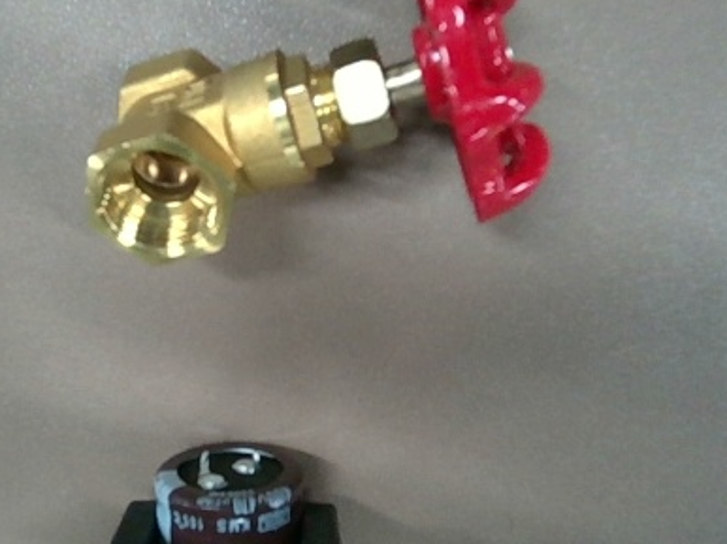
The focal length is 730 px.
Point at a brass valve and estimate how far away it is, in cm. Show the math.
Location: (204, 136)
Opposite edges: (89, 161), (391, 142)
Apparent size = √((391 − 89)² + (161 − 142)²) = 303 px
Actual size ≈ 5.0 cm
Distance from the camera = focal length × actual size ÷ apparent size = 730 × 5.0 ÷ 303 = 12.0 cm
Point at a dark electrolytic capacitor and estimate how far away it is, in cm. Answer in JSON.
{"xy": [228, 499], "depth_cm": 13.7}
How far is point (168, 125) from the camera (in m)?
0.115
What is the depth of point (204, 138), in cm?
11.8
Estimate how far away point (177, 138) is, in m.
0.113
